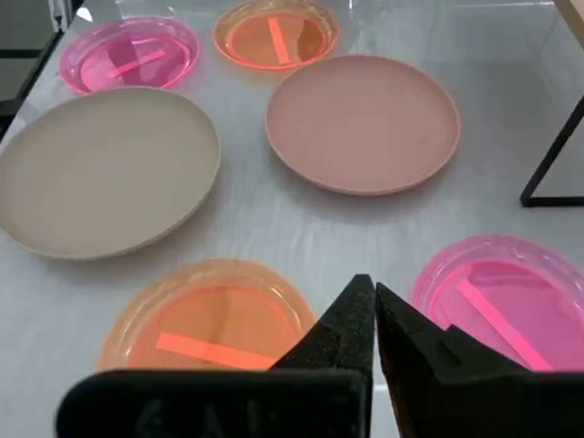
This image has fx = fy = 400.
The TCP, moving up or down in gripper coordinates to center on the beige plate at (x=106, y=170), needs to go 1.1 inches down.
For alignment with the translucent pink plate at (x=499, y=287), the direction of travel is right.
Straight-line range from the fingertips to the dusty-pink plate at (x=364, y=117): 13.2 inches.
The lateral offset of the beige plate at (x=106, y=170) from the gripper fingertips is 8.7 inches left.
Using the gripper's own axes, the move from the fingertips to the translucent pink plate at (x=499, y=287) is 4.9 inches right, 4.1 inches down and 7.2 inches forward.
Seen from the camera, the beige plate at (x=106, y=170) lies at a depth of 14.4 inches.
